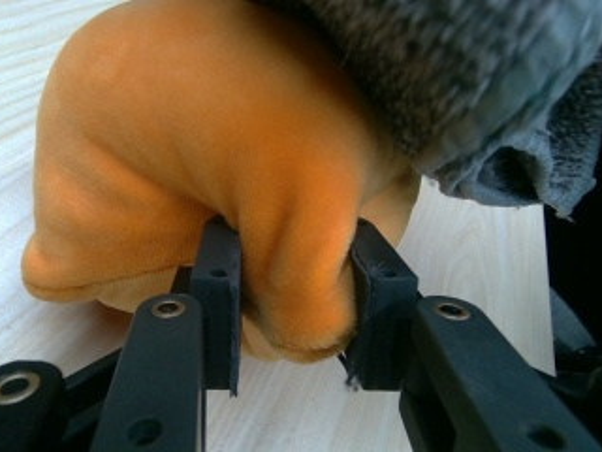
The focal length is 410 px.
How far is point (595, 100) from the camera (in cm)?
11.0
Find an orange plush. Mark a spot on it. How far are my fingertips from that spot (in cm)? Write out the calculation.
Where the fingertips would meet: at (284, 253), depth: about 11.4 cm
Orange plush: at (207, 119), depth: about 7.8 cm
Ahead = object depth - fingertip depth = 7.8 - 11.4 = -3.6 cm
Right of the fingertips: about -1.8 cm
Down from the fingertips: about -2.8 cm
Straight-line distance = sqrt(ahead^2 + right^2 + down^2) = sqrt((-3.6)^2 + (-1.8)^2 + (-2.8)^2) = 4.9 cm
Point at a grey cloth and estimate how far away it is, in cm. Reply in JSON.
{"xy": [486, 76], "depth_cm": 7.0}
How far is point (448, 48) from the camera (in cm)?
7.2
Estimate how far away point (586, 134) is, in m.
0.115
